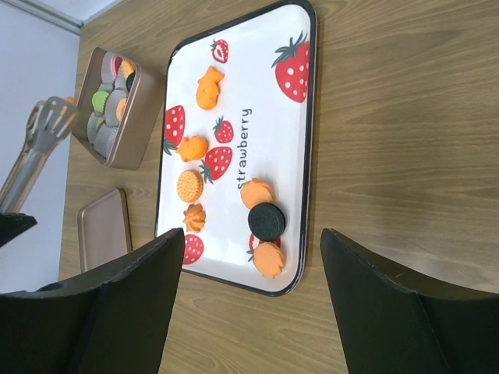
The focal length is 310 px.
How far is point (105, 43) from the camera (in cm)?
67.6
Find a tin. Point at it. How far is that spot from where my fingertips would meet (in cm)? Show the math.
Where the fingertips would meet: pixel (250, 223), depth ≈ 14.9 cm
Tin: pixel (136, 117), depth ≈ 50.7 cm
Forward = object depth - fingertip depth = 50.7 - 14.9 = 35.8 cm
Right of the fingertips ≈ -19.3 cm
Down from the fingertips ≈ -13.7 cm
Distance = √(forward² + right² + down²) = √(35.8² + (-19.3)² + (-13.7)²) = 42.9 cm
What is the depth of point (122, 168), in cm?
54.7
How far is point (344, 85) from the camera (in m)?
0.33
